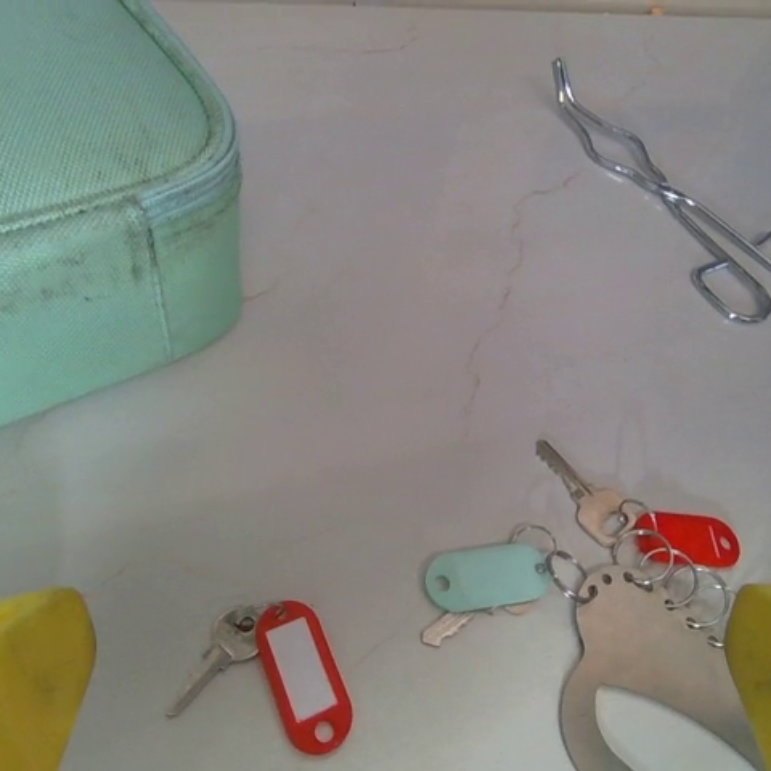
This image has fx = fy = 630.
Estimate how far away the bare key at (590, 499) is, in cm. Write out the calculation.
True size ≈ 4.9 cm
Endpoints: (537, 446), (621, 530)
Apparent size = √((621 - 537)² + (530 - 446)²) = 119 px
Depth = focal length × true size / apparent size = 630 × 4.9 / 119 = 25.9 cm
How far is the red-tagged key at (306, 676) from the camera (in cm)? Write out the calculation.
True size ≈ 2.2 cm
Endpoints: (272, 689), (337, 665)
Apparent size = √((337 - 272)² + (689 - 665)²) = 69 px
Depth = focal length × true size / apparent size = 630 × 2.2 / 69 = 20.1 cm
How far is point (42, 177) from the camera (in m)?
0.195
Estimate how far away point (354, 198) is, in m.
0.356
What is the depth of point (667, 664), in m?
0.236
